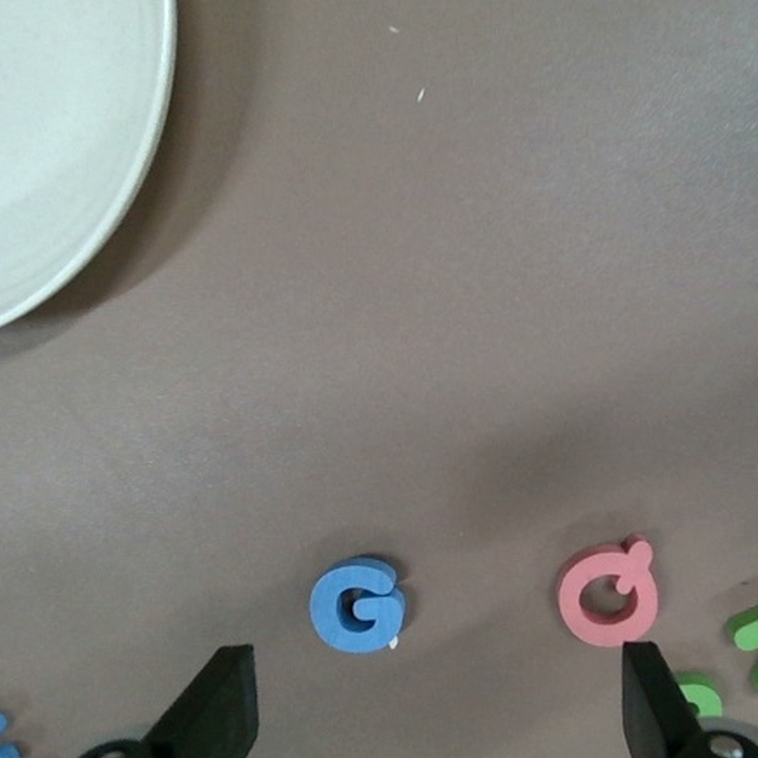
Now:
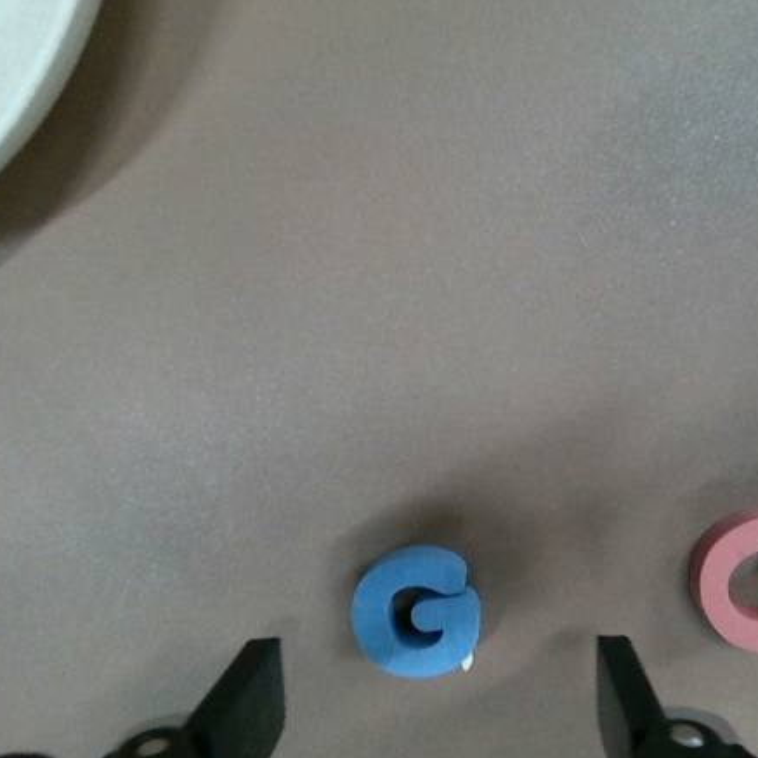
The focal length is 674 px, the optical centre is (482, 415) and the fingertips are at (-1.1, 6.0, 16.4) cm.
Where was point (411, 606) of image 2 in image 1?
[353, 601]
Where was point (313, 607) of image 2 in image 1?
[281, 598]
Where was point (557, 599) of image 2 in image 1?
[461, 600]
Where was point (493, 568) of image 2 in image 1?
[415, 575]
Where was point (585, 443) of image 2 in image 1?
[488, 487]
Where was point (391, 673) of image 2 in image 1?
[336, 649]
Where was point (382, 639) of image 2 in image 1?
[331, 623]
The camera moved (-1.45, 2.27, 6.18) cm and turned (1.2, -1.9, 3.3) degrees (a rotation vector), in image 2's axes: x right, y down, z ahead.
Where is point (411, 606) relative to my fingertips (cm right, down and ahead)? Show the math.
In image 1: (353, 601)
Lens distortion: small
Without the rotation = (353, 601) rotated by (-1.2, 1.9, -3.3) degrees = (387, 622)
Parallax in x = 387 - 411 = -24 px
Pixels from centre = 387 - 482 = -95 px
Depth = (focal length × move right - pixels from centre × move ahead) / parallax = (674 × (-1.45) - (-95) × 6.18) / (-24) = (-977.3 - (-587.1)) / (-24) = -390.2 / (-24) = 16.3 cm
Right of the camera = (x - centre x) × depth / focal length = (411 - 482) × 16.3 / 674 = -1.7 cm
Down from the camera = (y - centre y) × depth / focal length = (606 - 415) × 16.3 / 674 = 4.6 cm
Offset = (right, down, depth) - fingertips = (-1.7, 4.6, 16.3) - (-1.1, 6.0, 16.4) = (-0.6, -1.4, -0.1) cm
Would closing now pinch that exact spot? maybe
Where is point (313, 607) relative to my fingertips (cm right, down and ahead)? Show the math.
In image 1: (281, 598)
Lens distortion: small
Without the rotation = (281, 598) rotated by (-1.2, 1.9, -3.3) degrees = (315, 622)
Parallax in y = 622 - 607 = 15 px
Pixels from centre = 622 - 415 = 207 px
Depth = (focal length × move down - pixels from centre × move ahead) / parallax = (674 × 2.27 - 207 × 6.18) / 15 = (1529.98 - 1279.26) / 15 = 250.72 / 15 = 16.7 cm
Right of the camera = (x - centre x) × depth / focal length = (313 - 482) × 16.7 / 674 = -4.2 cm
Down from the camera = (y - centre y) × depth / focal length = (607 - 415) × 16.7 / 674 = 4.8 cm
Offset = (right, down, depth) - fingertips = (-4.2, 4.8, 16.7) - (-1.1, 6.0, 16.4) = (-3.1, -1.2, 0.3) cm
Would closing now pinch that exact spot? maybe
